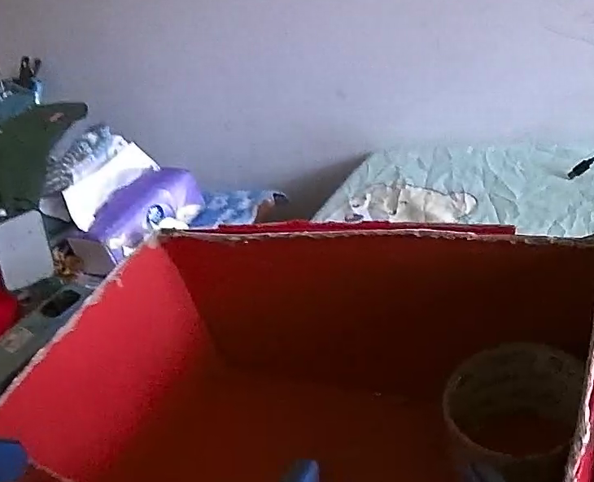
what is distance of the spot at (146,80) to the camera
(Unit: meters)
Answer:
0.857 m.
Is the purple pack @ (149,207) at a shallower depth than the spot at (41,425)? Return a boolean.
Answer:
False
Find the distance between the purple pack @ (149,207) and the spot at (334,355). (Unit: meters)
Answer:
0.386 m.
The spot at (465,158) from the spot at (41,425), distance (meters)?
Answer:
0.507 m.
The spot at (396,240) to the spot at (202,23), how far (meters)?
Answer:
0.567 m.
whats closer to the camera the spot at (334,355) or the spot at (553,159)
Answer:
The spot at (334,355).
Which is nearer in depth, the spot at (465,158) or the spot at (202,23)?
Answer:
The spot at (465,158).
Calculate the distance from the spot at (146,80) to the spot at (553,159). (Unit: meters)
Answer:
0.577 m.
